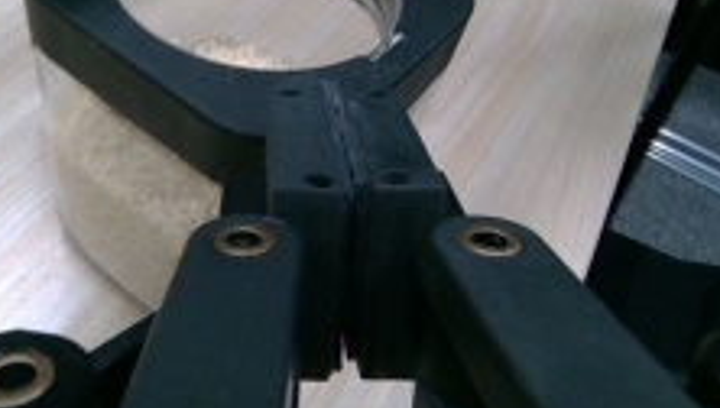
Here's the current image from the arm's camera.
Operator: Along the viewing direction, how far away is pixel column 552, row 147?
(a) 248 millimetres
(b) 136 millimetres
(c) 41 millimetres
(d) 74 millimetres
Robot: (a)
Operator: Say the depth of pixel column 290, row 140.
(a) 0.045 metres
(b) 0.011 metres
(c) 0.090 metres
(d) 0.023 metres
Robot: (c)
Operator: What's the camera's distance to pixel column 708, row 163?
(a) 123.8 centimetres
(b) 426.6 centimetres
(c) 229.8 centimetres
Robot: (a)
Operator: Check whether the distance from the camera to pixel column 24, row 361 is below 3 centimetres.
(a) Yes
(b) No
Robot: (b)
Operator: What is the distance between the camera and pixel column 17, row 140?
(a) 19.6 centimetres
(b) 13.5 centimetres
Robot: (a)
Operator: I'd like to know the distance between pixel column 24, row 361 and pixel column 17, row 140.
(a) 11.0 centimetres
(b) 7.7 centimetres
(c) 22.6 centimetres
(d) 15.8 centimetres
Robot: (d)
